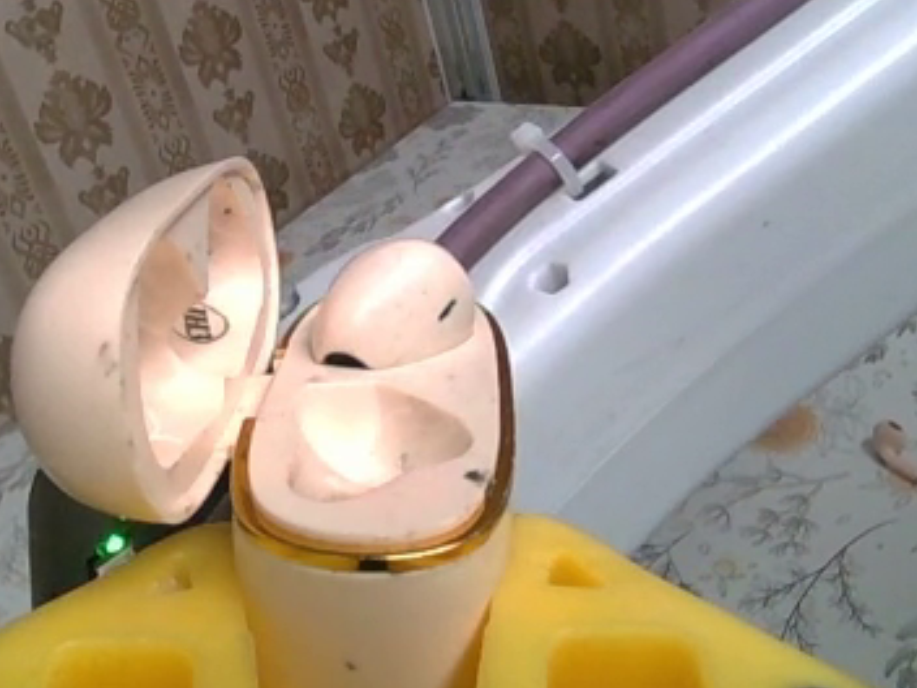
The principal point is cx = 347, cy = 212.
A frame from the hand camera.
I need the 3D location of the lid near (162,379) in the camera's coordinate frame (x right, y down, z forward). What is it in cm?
(-1.6, 1.4, 8.8)
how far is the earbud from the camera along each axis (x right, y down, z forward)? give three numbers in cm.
(0.5, 0.9, 9.6)
